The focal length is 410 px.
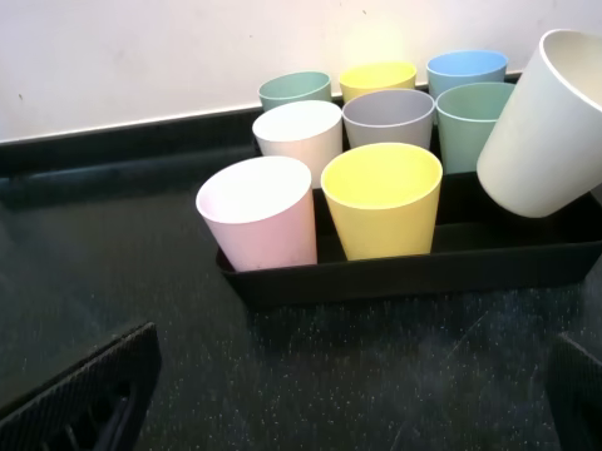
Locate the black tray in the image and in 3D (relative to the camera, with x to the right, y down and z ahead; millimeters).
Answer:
(442, 271), at (95, 31, 266)

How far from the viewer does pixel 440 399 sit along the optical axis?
223mm

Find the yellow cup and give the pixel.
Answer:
(380, 199)

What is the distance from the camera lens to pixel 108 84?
0.551 m

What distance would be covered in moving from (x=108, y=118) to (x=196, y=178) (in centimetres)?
18.6

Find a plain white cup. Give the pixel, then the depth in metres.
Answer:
(572, 125), 0.192 metres

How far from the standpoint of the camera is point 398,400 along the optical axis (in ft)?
0.748

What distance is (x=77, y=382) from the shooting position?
7.5 cm

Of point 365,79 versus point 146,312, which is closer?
point 146,312

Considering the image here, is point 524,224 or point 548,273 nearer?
point 548,273

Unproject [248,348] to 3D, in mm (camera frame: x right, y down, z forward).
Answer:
(-35, 84, 280)

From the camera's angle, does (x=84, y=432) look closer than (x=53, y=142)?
Yes

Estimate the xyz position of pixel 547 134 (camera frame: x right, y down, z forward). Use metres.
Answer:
(0.132, -0.049, 0.206)

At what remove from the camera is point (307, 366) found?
0.851 ft

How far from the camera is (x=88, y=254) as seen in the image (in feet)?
1.349

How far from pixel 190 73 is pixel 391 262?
15.82 inches

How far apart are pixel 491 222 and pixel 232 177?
212 mm

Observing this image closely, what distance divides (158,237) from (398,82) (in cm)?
28.6

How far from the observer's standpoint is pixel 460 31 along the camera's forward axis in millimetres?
460

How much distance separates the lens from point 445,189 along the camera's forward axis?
32.0 cm
